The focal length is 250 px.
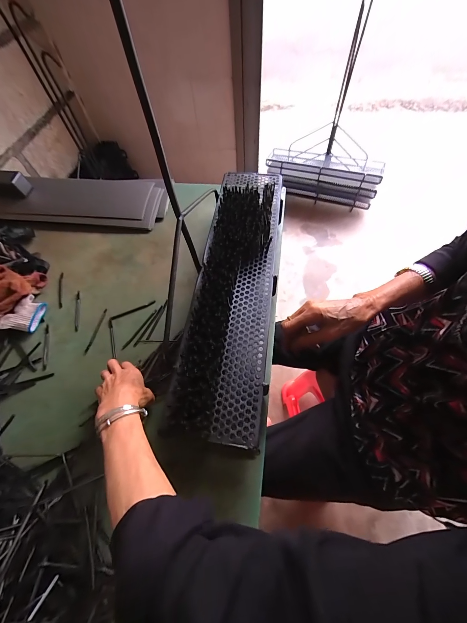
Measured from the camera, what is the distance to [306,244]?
1390mm

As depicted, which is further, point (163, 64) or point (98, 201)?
point (163, 64)

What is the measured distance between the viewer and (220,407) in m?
0.372

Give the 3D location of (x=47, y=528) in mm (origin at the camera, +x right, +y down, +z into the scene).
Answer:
(-273, 319, 369)

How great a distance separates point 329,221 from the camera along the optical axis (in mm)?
1491

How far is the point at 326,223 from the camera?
1496 mm

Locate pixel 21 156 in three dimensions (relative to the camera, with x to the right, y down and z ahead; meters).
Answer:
(-0.903, -0.658, 1.067)

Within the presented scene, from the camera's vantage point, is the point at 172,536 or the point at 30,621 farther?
the point at 30,621

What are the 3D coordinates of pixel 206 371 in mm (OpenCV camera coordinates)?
(-39, 86, 359)

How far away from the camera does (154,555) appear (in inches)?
7.02

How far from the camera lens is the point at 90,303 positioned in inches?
22.76

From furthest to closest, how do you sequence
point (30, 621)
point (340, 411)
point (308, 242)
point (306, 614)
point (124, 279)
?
point (308, 242), point (124, 279), point (340, 411), point (30, 621), point (306, 614)

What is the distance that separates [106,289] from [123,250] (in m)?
0.118

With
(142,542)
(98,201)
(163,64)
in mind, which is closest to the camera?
(142,542)

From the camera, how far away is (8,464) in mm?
427

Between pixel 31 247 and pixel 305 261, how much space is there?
115.7cm

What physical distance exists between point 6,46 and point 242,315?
1.457 m

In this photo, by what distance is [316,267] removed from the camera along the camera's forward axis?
1348 millimetres

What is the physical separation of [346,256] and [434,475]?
1198 mm

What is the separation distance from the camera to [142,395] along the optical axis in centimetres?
38.2

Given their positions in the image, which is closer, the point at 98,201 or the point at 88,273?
the point at 88,273

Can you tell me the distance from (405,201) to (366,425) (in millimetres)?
2542

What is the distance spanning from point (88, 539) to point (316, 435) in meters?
0.406
